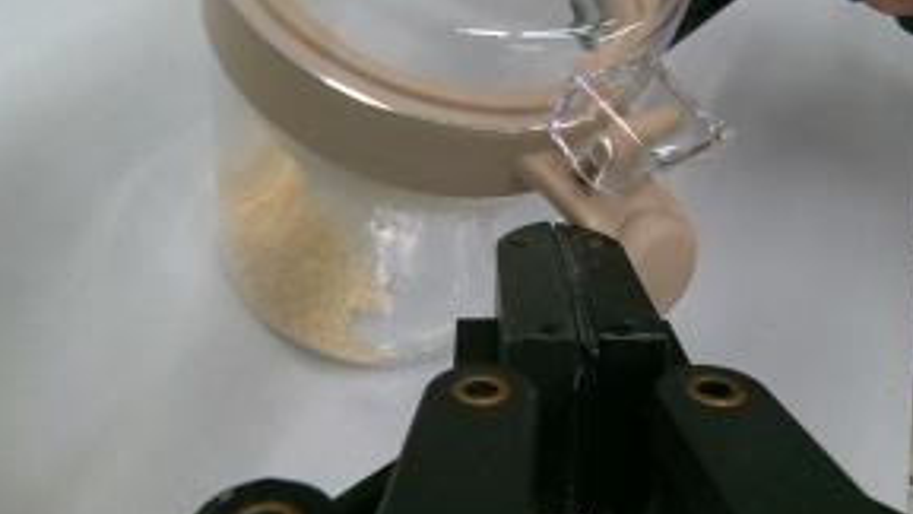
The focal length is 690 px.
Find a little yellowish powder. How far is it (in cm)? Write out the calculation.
Pixel: (305, 280)
Opposite edges: (229, 179), (372, 357)
Size in pixels = √((372 − 229)² + (357 − 179)²) = 228 px
Real size ≈ 6.3 cm
Distance = focal length × real size / size in pixels = 690 × 6.3 / 228 = 19.1 cm
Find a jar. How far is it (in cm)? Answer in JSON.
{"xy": [423, 125], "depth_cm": 12.1}
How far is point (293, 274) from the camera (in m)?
0.18
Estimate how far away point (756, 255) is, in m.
0.23
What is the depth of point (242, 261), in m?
0.17
